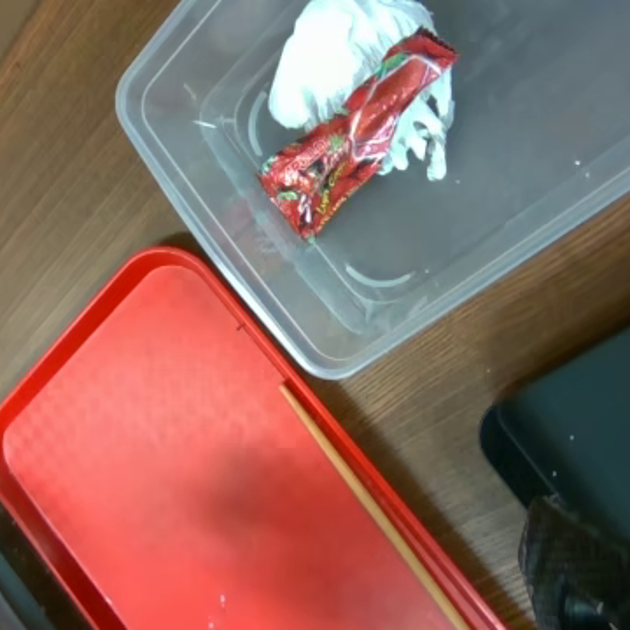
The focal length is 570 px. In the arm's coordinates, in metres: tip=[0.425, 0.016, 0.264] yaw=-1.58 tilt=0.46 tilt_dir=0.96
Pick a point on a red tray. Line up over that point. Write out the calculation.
Red tray: at (196, 524)
Going straight down, the gripper lands at: (399, 329)
Gap right in the image ≈ -0.156 m
Gap up in the image ≈ -0.183 m
Image right, in the arm's axes = (cos(yaw), sin(yaw)) = (cos(-1.58), sin(-1.58)) = (-0.009, -1.000)
Image up, in the arm's axes = (-sin(yaw), cos(yaw)) = (1.000, -0.009)
Move = gap right × image right + gap up × image up = -0.156 × (-0.009, -1.000) + (-0.183) × (1.000, -0.009) = (-0.182, 0.158) m
New position = tip + move = (0.425, 0.016) + (-0.182, 0.158) = (0.243, 0.174) m
Length of the move = √((-0.182)² + 0.158²) = 0.241 m
Lined up before moving (within 0.02 m)? 0.241 ≥ 0.02, so no
